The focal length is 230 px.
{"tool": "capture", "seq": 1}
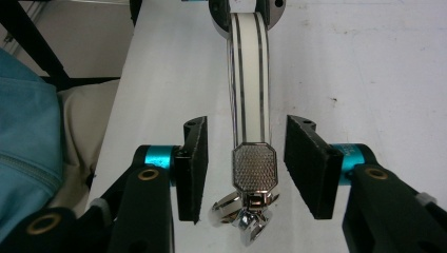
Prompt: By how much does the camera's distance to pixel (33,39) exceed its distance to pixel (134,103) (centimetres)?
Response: Pixel (33,39) is farther by 18.0 centimetres.

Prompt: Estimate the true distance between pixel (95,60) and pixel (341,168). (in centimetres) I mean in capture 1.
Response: Around 119.7 centimetres, point to point.

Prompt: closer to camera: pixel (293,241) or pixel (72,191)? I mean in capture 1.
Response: Looks like pixel (293,241).

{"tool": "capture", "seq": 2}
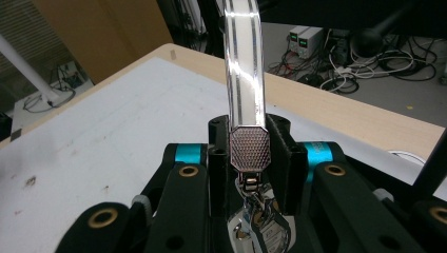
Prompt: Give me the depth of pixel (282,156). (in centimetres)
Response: Roughly 7.9 centimetres from the viewpoint.

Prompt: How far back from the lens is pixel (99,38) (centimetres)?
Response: I'd estimate 169.8 centimetres.

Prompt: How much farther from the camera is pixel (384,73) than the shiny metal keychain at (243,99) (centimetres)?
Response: 121.4 centimetres more distance.

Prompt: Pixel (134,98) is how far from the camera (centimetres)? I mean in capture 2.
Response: Around 46.6 centimetres.

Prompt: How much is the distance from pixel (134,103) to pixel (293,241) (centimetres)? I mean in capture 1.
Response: ~22.0 centimetres

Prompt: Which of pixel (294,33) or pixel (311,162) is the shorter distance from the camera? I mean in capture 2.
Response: Pixel (311,162) is closest.

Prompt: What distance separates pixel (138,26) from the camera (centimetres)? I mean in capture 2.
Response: It's 181.0 centimetres away.

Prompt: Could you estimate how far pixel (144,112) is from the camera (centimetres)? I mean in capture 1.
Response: About 26.3 centimetres.

